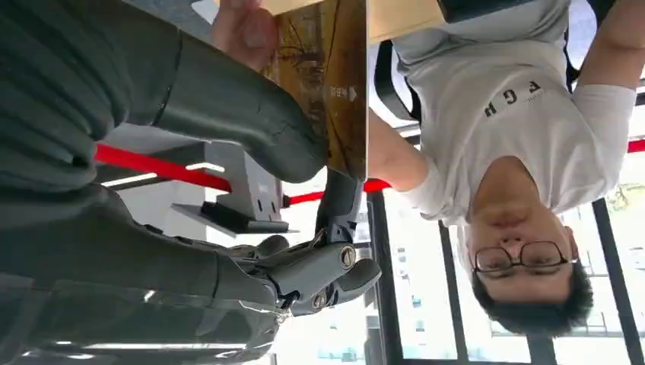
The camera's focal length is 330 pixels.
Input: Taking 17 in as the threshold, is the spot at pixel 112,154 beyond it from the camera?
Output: yep
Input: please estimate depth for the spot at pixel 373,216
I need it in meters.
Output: Maybe 3.661 m.
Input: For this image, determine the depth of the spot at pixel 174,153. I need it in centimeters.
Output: I'd estimate 342.5 cm.
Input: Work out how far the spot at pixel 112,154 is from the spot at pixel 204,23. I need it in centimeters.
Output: About 103.3 cm, straight-line.
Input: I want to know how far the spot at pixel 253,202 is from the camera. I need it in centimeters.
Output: Around 122.7 cm.
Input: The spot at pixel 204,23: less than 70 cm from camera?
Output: nope
